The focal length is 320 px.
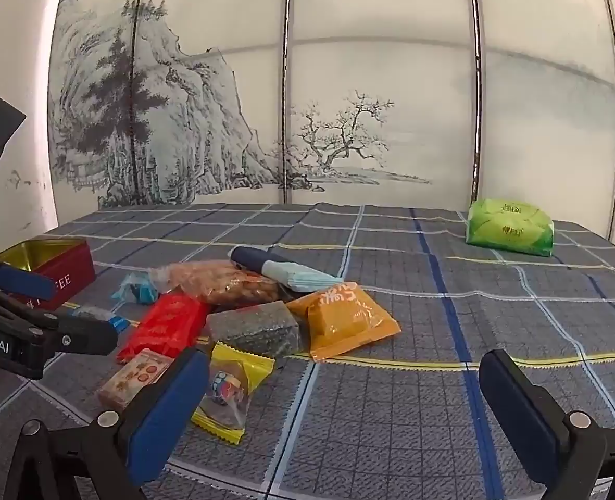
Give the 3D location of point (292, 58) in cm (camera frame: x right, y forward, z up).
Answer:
(-5.1, 74.1, 50.5)

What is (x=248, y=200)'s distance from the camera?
0.889m

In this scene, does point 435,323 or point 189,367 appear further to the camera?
point 435,323

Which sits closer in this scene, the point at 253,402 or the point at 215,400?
the point at 215,400

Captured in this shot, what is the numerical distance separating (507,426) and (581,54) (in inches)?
40.18

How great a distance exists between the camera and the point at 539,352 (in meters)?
0.192

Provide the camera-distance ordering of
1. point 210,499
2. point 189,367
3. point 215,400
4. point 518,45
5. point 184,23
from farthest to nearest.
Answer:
point 184,23 → point 518,45 → point 215,400 → point 210,499 → point 189,367

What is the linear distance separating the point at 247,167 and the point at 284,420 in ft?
2.562

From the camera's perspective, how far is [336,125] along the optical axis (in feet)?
2.538

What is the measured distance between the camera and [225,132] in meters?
0.833

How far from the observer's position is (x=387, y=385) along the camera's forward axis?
0.611ft

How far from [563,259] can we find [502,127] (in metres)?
0.449

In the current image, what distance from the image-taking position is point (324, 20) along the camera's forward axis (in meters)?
0.686

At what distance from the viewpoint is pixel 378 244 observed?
44.5cm

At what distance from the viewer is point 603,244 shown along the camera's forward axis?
1.399 feet

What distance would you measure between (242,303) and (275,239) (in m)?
0.206

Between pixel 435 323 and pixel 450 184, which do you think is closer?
pixel 435 323

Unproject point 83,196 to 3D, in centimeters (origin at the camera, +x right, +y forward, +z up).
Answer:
(-83.9, 96.5, 20.0)

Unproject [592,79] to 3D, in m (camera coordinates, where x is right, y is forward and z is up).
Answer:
(0.775, 0.529, 0.493)

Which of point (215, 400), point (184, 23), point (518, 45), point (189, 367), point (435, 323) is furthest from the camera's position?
point (184, 23)

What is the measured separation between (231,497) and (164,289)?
216 millimetres

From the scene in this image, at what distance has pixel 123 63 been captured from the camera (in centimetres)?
78.2

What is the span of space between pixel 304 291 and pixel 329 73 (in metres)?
0.662
